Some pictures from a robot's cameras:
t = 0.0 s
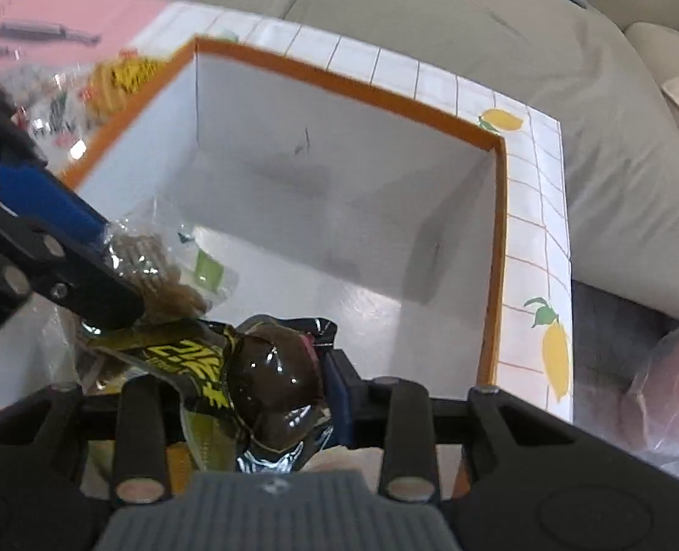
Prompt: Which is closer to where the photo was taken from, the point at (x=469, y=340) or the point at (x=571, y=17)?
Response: point at (x=469, y=340)

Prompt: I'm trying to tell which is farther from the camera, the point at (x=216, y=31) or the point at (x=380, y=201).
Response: point at (x=216, y=31)

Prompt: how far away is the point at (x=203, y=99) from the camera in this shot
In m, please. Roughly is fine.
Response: 0.30

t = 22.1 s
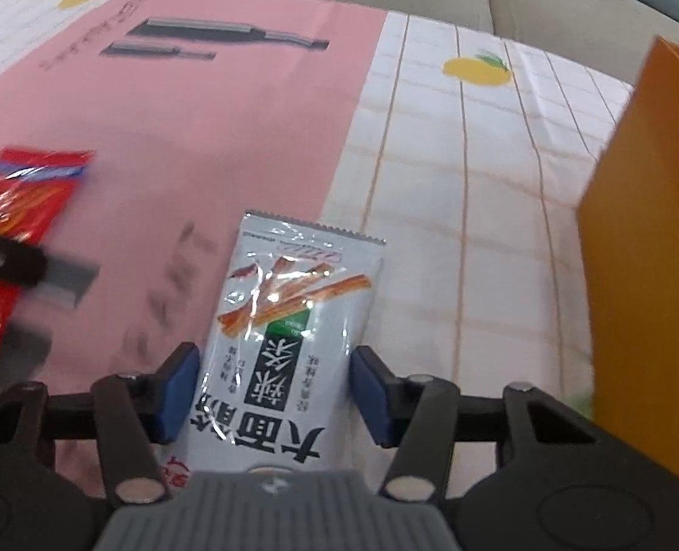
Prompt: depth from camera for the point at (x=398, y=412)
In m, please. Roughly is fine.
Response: 0.10

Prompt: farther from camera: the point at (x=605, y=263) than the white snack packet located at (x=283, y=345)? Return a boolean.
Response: True

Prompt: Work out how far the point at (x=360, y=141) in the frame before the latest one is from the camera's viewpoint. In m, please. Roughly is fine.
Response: 0.30

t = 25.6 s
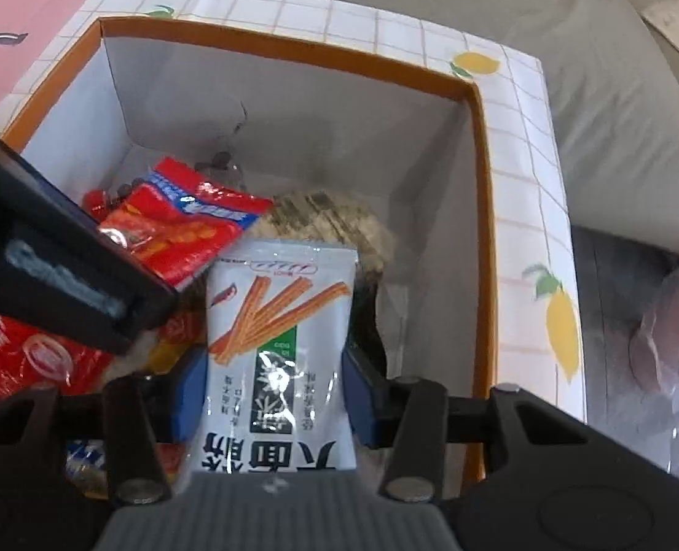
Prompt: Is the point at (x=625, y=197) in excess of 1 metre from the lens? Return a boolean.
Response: False

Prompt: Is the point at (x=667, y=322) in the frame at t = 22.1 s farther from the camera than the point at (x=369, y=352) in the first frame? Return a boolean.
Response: False

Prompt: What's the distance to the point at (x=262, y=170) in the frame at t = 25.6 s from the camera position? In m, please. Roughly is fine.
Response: 0.30

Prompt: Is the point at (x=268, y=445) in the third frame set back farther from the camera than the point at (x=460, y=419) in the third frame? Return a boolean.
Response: True

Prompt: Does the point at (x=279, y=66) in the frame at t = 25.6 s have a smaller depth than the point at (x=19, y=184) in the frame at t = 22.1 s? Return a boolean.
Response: False

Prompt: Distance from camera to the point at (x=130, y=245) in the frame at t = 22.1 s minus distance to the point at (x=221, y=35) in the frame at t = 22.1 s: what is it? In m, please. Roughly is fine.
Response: -0.14

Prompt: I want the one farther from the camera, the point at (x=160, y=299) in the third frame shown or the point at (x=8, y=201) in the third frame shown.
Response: point at (x=160, y=299) in the third frame shown

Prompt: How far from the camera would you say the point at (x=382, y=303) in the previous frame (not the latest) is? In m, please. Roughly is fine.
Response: 0.19

